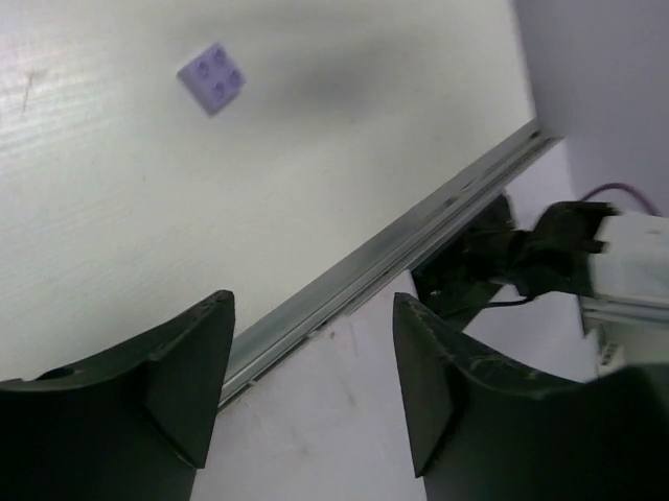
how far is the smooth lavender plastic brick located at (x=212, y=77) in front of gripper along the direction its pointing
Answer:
Around 183 mm
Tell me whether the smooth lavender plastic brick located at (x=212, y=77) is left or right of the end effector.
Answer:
Left
